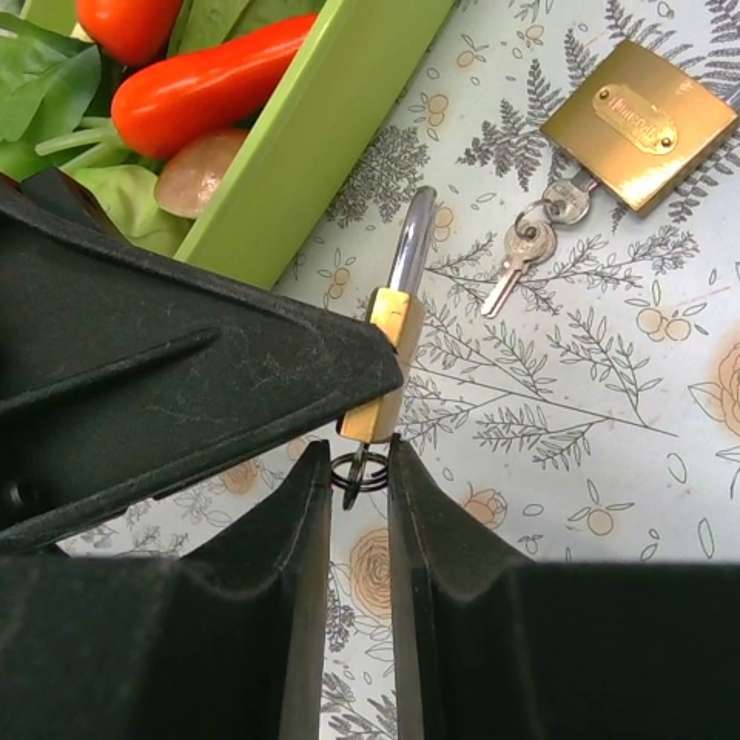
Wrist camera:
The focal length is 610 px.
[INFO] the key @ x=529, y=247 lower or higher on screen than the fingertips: higher
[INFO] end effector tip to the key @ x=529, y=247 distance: 14 centimeters
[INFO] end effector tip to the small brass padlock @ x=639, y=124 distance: 17 centimeters
